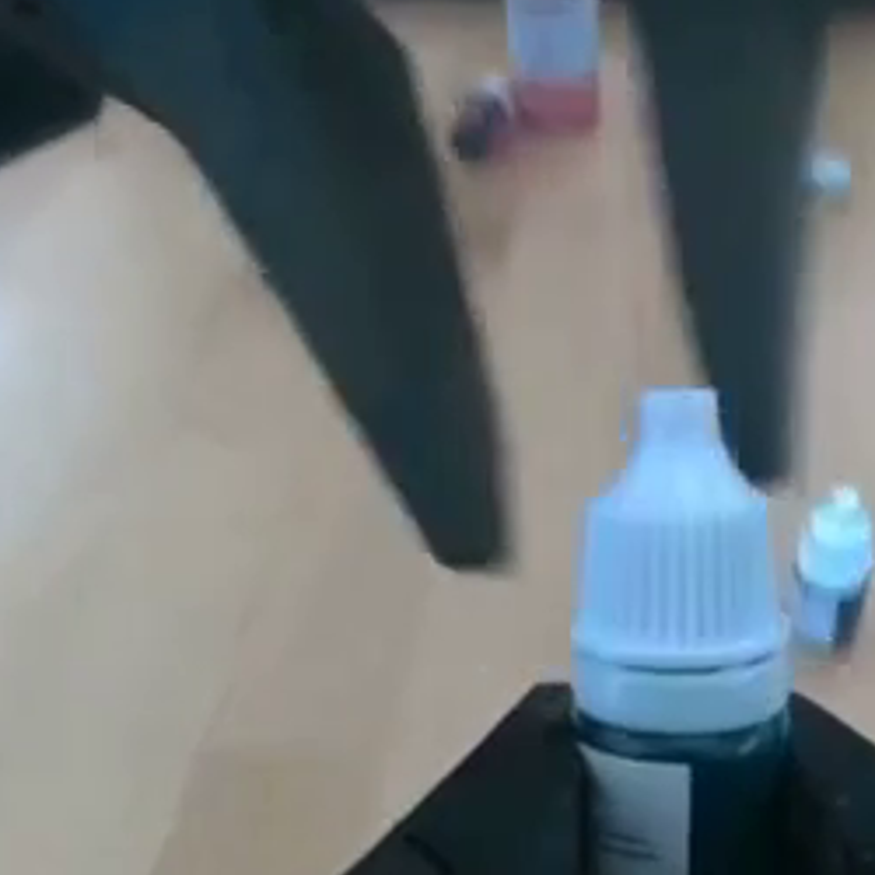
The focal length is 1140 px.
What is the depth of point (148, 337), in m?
0.388
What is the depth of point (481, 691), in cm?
29.3
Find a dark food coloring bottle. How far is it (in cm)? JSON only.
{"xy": [684, 631], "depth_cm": 9.0}
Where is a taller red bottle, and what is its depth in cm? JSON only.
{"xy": [551, 71], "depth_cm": 44.5}
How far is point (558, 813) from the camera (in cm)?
7.9
